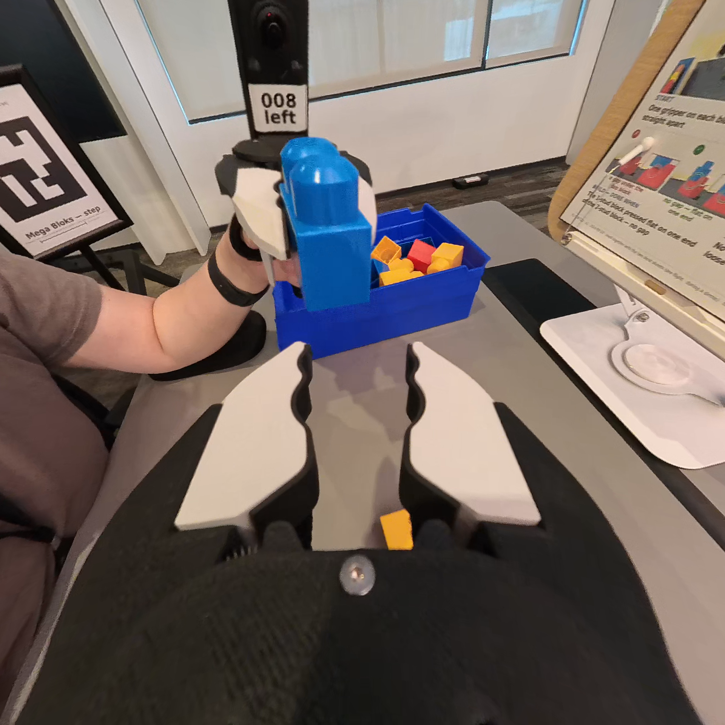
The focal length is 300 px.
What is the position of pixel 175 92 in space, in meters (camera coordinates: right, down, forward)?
(-1.266, -1.830, 2.063)

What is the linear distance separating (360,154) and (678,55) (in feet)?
8.830

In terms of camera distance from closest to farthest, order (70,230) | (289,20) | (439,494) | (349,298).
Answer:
(439,494)
(349,298)
(289,20)
(70,230)

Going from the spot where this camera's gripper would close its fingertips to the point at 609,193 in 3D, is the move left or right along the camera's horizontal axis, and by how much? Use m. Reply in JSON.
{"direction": "right", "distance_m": 0.246}

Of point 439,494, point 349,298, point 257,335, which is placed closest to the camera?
point 439,494

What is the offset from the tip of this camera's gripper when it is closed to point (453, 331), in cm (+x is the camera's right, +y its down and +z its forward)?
(13.7, -3.9, 30.5)

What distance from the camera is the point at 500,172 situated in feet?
9.441

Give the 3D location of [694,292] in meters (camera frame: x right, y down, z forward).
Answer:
(0.256, -0.054, 0.235)

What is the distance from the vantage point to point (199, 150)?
7.469 ft

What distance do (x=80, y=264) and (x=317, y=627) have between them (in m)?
1.917

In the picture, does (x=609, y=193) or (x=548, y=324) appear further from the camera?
(x=548, y=324)

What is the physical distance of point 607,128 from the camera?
307 mm

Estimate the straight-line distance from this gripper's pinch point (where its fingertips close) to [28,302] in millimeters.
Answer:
380

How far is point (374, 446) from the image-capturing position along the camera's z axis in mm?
343

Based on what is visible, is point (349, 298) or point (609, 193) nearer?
point (349, 298)

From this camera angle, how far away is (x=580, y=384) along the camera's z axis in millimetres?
364

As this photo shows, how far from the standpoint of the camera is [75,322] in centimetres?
33.9

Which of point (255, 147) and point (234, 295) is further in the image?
point (234, 295)

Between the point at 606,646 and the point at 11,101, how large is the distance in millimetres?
1049

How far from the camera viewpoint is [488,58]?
90.66 inches

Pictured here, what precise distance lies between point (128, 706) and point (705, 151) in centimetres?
41.0

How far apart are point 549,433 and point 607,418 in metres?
0.068

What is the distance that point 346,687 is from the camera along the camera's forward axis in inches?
1.54

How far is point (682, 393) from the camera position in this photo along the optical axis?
332mm

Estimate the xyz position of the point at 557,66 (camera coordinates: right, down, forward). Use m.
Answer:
(1.518, -2.310, 2.372)

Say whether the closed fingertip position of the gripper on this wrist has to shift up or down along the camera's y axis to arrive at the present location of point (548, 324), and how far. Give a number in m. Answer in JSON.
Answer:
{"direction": "up", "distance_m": 0.047}

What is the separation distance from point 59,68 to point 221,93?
1.559 m
